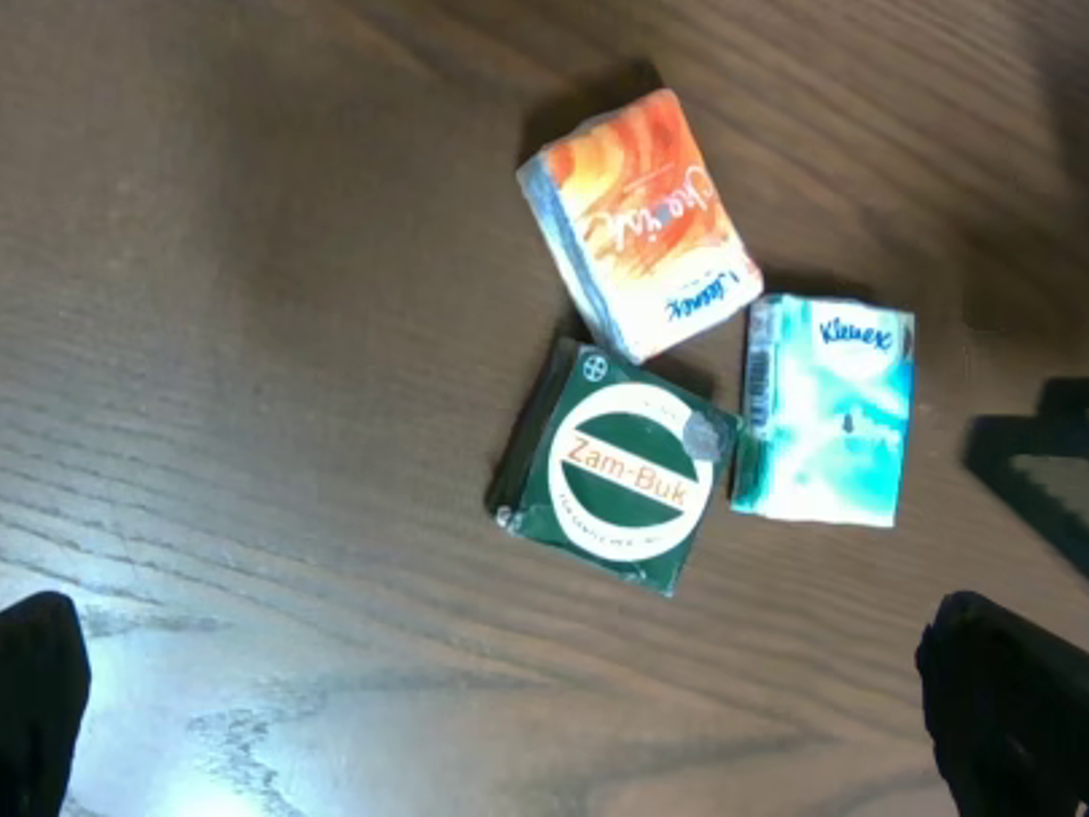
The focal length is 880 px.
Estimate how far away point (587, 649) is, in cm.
29.7
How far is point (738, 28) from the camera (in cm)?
30.9
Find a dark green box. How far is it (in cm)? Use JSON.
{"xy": [617, 455], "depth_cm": 27.3}
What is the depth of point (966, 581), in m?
0.339
